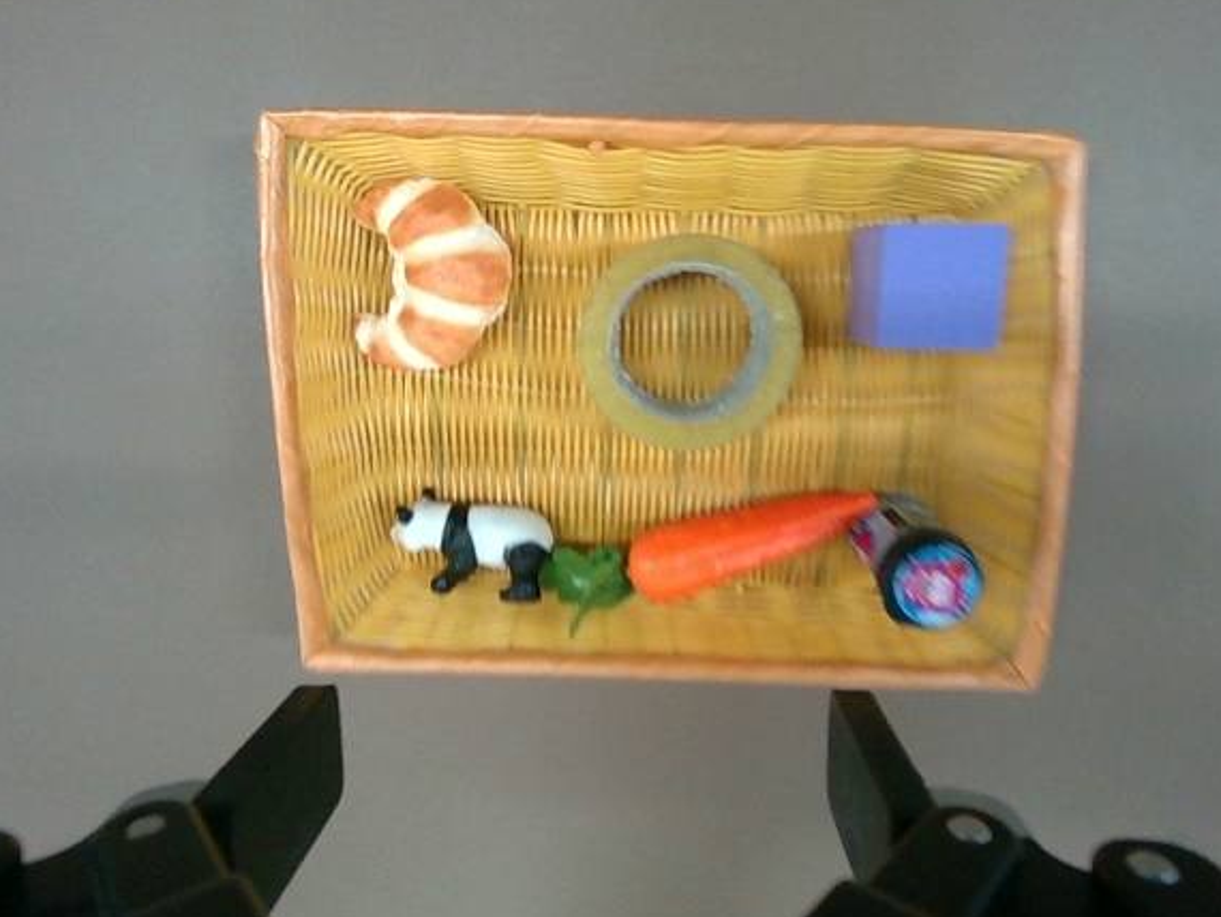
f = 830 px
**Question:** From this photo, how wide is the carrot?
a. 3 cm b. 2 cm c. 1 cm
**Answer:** a

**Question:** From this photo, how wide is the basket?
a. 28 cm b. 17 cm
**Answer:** a

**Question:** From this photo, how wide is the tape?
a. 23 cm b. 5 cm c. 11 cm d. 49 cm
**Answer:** c

